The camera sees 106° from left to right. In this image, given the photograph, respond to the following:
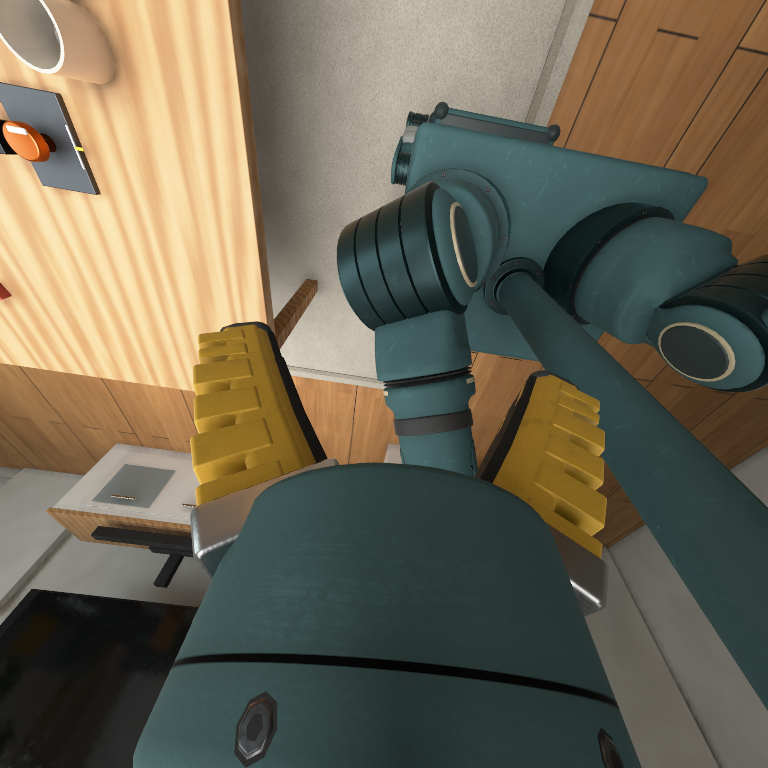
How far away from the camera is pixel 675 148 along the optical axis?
1.031 meters

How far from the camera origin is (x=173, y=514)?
6.483 feet

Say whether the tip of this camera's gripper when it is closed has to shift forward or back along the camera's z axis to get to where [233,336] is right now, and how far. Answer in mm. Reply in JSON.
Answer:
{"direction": "back", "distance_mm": 23}

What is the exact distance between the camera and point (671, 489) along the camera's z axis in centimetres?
16.1

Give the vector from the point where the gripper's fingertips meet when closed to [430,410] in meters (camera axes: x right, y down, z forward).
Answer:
(0.034, 0.023, 0.126)

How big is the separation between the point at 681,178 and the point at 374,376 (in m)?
1.453

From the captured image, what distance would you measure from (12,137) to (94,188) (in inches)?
3.89

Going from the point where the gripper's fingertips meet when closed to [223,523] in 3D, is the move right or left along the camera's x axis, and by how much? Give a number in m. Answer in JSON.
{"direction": "left", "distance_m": 0.034}

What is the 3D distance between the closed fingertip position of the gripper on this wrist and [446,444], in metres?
0.143

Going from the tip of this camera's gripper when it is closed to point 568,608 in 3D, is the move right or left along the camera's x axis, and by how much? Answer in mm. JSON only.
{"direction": "right", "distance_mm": 20}

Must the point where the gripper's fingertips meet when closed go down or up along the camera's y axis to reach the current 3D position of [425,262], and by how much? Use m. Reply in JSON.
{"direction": "up", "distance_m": 0.092}

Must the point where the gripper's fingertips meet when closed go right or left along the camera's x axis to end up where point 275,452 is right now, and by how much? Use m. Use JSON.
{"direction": "left", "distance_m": 0.030}

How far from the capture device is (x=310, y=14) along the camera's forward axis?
87.5 cm

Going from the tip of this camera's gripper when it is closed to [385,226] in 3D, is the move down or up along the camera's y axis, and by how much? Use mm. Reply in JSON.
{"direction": "up", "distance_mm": 127}

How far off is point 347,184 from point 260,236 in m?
0.731

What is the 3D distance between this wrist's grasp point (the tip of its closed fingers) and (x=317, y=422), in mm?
2003

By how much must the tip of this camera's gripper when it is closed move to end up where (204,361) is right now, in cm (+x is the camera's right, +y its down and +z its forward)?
(-6.0, -0.6, -3.1)

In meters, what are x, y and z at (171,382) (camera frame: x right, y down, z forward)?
(-0.632, -0.004, 0.850)

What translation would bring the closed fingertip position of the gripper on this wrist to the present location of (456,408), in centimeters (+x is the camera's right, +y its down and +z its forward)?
(5.6, 2.2, 12.7)

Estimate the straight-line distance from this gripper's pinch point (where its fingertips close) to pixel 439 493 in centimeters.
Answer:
7.8
